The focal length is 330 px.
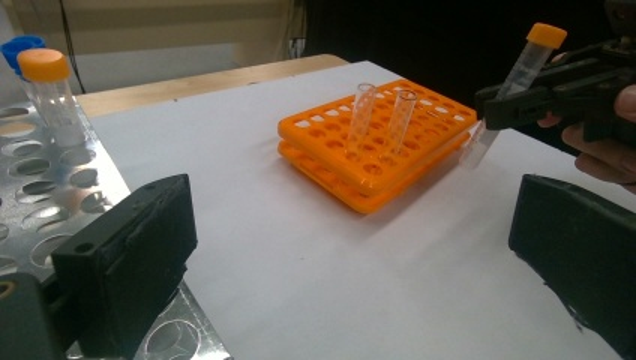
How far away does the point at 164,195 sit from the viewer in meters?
0.08

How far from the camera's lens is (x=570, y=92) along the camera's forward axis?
0.22m

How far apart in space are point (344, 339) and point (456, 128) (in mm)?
268

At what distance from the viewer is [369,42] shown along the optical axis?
1419 millimetres

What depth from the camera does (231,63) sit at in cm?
228.4

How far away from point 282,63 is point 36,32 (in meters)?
1.13

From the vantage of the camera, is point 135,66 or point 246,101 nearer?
point 246,101

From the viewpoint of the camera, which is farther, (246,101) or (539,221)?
(246,101)

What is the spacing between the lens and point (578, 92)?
0.708 feet

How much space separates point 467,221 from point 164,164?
0.30 metres

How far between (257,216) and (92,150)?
0.428 ft

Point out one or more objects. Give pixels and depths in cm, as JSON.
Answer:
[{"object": "orange rack", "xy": [338, 161], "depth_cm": 28.5}, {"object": "orange-capped tube", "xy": [48, 93], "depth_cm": 18.2}]

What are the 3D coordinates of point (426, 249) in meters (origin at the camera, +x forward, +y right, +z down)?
(0.285, 0.096, 0.061)

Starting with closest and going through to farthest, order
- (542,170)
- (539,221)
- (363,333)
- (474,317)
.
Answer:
(539,221) → (363,333) → (474,317) → (542,170)

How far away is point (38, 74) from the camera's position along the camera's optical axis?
173 mm

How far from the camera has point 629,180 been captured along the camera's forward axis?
257 millimetres

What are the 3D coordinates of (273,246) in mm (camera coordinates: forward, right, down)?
(262, -35, 53)

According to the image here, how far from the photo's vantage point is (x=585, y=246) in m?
0.07
